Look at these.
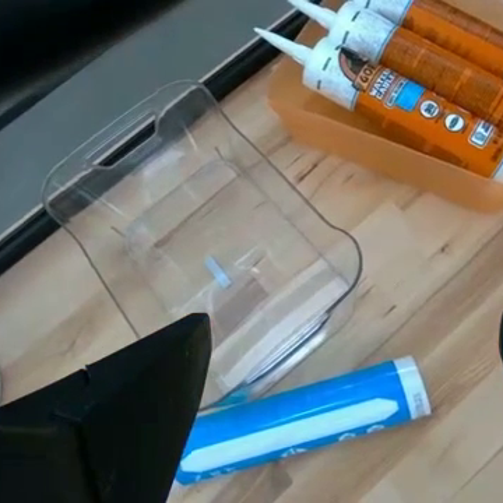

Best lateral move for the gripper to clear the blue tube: left.
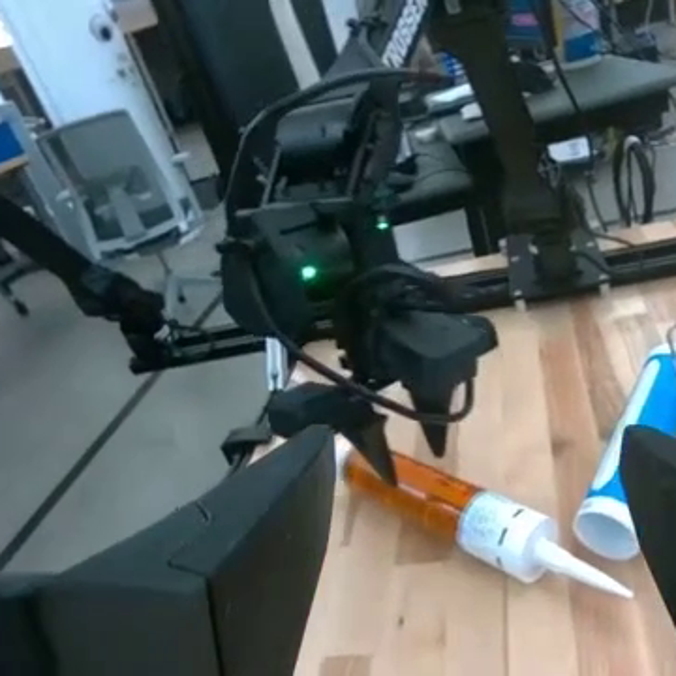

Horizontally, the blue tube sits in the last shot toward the right.
